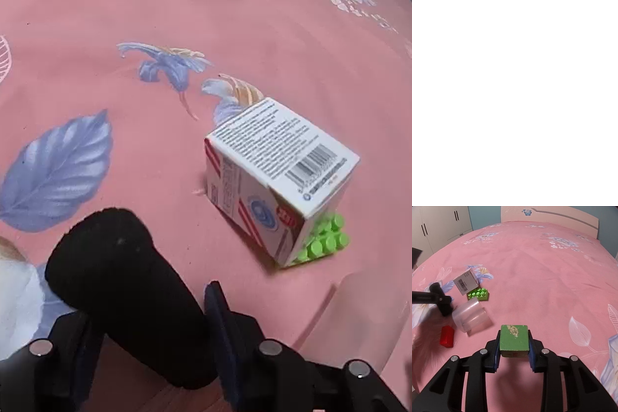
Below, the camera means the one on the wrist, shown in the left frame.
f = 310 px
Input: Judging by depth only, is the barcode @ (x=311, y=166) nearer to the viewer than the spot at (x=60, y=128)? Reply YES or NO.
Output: YES
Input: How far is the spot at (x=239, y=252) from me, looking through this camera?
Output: 15 centimetres
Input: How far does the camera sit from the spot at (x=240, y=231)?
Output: 16 centimetres
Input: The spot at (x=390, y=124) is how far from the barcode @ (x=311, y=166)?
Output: 23 centimetres
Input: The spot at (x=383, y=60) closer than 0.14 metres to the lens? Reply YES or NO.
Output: NO
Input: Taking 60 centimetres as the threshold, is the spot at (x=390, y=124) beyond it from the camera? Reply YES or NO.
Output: NO
